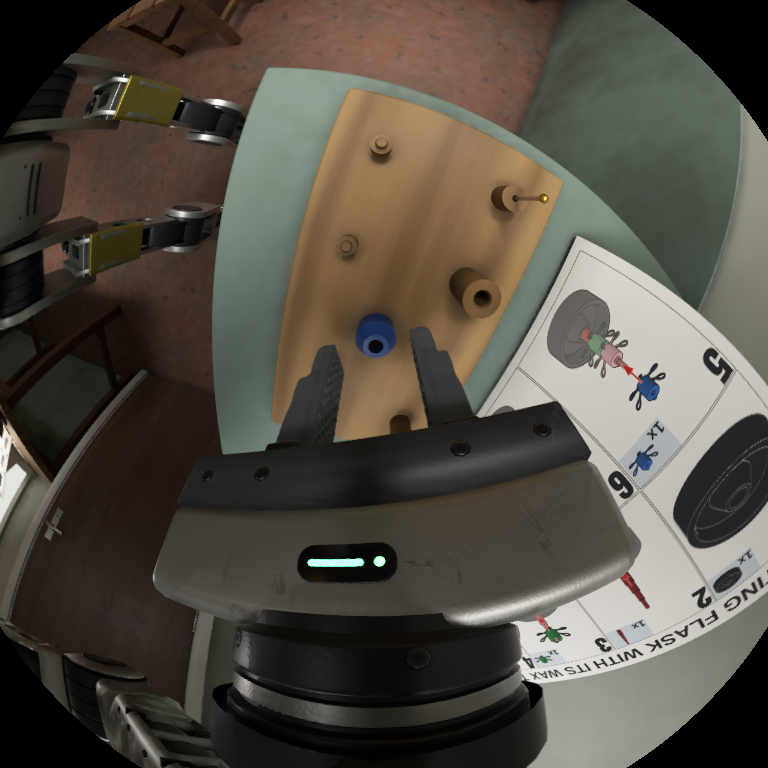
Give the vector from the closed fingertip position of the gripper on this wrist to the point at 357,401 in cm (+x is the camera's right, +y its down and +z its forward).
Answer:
(-1.6, 3.2, 5.7)

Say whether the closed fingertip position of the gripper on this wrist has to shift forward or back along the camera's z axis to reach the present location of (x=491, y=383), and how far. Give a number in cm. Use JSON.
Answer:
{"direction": "forward", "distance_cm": 6.3}

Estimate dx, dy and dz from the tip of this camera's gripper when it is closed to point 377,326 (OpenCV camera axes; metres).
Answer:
(0.001, -0.015, 0.004)

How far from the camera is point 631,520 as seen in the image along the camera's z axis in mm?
115

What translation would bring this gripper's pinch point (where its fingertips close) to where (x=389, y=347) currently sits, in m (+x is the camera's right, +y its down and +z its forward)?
(0.008, -0.003, 0.007)

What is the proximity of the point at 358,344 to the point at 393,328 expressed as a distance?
23mm

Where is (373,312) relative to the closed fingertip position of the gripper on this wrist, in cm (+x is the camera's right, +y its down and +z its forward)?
(-0.2, -2.7, 1.6)

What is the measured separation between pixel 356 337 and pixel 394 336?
0.023 m

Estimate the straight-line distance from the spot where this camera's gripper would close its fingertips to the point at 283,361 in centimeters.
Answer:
7.5

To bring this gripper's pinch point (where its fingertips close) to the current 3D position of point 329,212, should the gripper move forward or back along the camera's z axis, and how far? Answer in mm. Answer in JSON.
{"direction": "back", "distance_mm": 22}

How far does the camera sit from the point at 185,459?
0.927 m

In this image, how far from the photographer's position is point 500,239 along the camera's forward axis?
0.139 meters

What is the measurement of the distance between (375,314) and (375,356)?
0.089 feet

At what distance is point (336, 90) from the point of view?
90 millimetres

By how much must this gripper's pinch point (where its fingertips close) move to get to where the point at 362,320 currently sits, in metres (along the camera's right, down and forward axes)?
(-0.008, -0.021, 0.013)

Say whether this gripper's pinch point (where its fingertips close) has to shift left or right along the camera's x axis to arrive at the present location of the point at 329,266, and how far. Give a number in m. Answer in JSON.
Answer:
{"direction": "left", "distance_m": 0.027}

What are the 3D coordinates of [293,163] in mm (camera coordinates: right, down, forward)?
(-53, -129, 118)

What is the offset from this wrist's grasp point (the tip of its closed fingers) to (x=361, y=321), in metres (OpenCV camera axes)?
(-0.009, -0.020, 0.014)

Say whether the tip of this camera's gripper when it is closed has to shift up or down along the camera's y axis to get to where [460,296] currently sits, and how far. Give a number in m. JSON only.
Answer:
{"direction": "up", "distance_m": 0.028}

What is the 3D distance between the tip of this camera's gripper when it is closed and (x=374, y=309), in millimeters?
32
